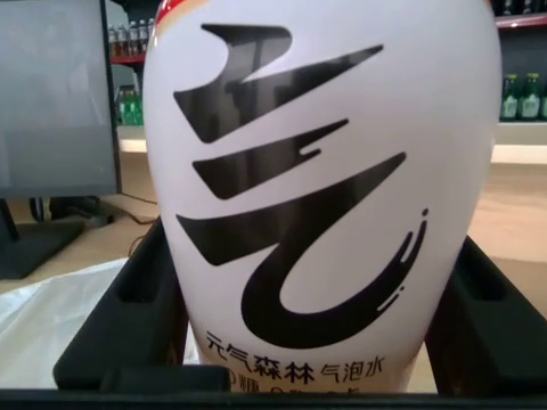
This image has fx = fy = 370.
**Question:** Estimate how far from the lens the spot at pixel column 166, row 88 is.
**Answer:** 6.2 cm

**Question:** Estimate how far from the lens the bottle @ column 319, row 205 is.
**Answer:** 6.1 cm

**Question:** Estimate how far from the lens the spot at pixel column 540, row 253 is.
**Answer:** 49.0 cm

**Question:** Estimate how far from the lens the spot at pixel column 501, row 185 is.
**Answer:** 48.1 cm

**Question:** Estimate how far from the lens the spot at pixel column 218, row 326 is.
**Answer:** 7.8 cm

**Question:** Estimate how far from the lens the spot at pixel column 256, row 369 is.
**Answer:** 7.9 cm

